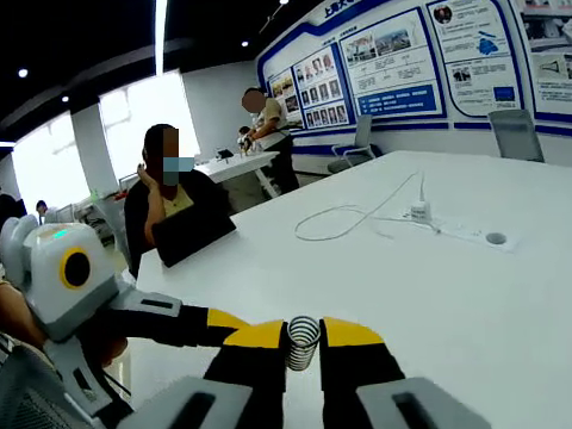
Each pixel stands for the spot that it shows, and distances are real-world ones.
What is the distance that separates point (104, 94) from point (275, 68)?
3.395m

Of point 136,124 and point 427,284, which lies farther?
point 136,124

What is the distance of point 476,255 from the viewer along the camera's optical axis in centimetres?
31.2

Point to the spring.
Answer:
[302, 343]

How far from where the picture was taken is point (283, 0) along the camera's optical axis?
2.276 m

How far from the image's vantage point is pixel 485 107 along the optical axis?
4.600ft

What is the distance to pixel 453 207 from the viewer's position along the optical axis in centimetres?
47.1

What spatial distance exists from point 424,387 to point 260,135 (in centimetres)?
265.7

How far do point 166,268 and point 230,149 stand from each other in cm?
451.5

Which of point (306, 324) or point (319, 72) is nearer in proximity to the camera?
point (306, 324)

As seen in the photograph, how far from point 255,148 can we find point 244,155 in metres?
0.146

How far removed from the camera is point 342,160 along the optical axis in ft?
9.083

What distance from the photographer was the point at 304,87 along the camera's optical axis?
3.485 m

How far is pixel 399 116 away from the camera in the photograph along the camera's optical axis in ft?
7.446

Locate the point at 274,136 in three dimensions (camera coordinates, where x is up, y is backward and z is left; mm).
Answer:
(843, -2629, 130)

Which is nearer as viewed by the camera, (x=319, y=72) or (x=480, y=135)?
(x=480, y=135)

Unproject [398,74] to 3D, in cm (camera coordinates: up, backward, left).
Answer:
(138.6, -202.3, -109.9)

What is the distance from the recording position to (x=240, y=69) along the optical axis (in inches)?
177.79
